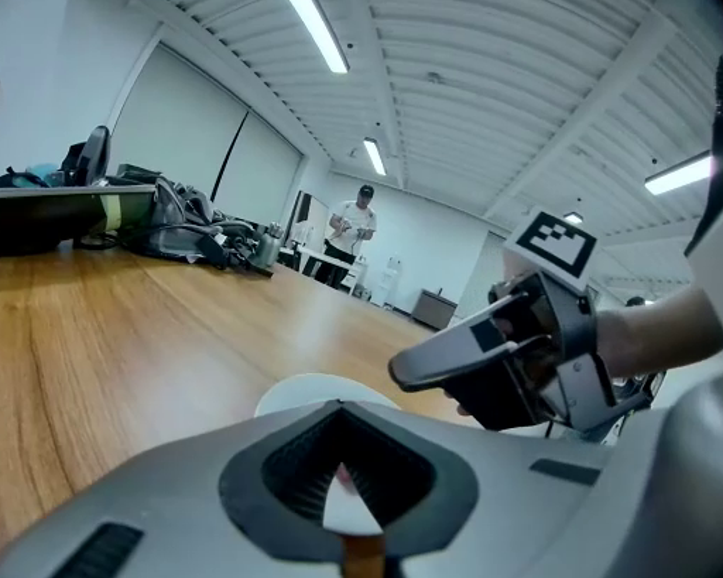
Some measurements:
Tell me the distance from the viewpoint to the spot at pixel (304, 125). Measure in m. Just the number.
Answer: 3.44
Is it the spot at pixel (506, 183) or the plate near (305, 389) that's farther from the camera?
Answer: spot at pixel (506, 183)
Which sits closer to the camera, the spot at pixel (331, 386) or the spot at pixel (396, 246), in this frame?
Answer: spot at pixel (331, 386)
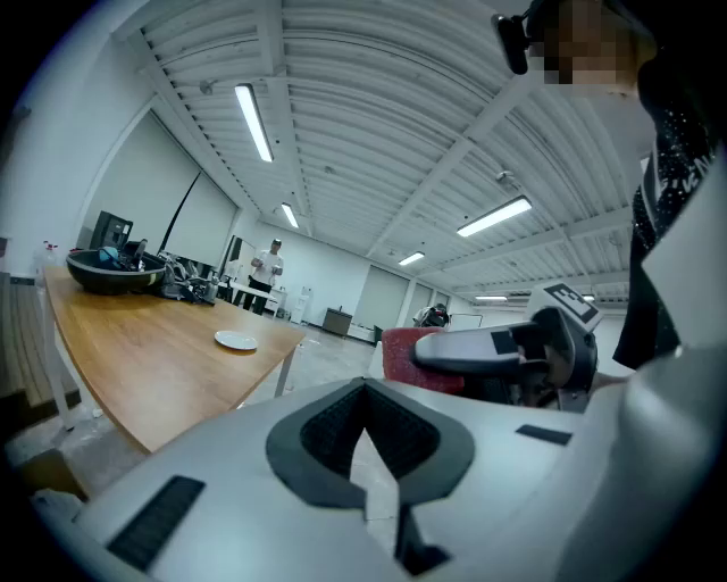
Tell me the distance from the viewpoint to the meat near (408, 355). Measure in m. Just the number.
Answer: 0.13
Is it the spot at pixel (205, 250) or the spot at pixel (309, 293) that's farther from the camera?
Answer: spot at pixel (309, 293)
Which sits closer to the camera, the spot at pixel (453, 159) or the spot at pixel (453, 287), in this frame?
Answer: spot at pixel (453, 159)
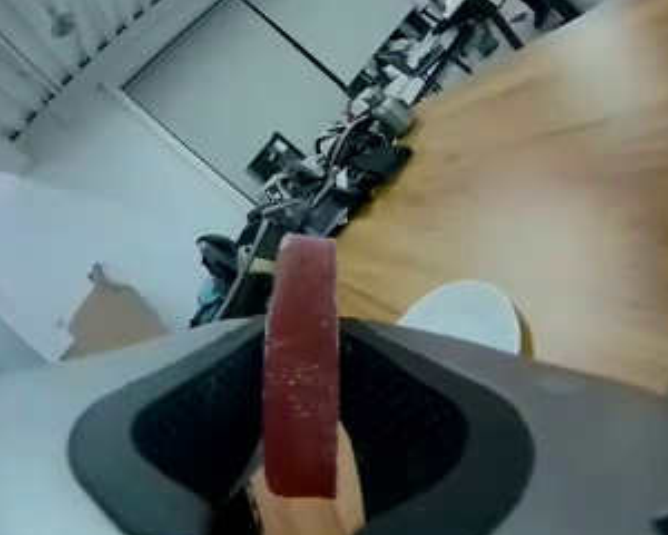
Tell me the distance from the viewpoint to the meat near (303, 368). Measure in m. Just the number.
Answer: 0.10
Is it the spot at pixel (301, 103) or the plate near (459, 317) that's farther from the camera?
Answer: spot at pixel (301, 103)
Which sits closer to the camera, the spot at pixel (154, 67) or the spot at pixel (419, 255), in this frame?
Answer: spot at pixel (419, 255)
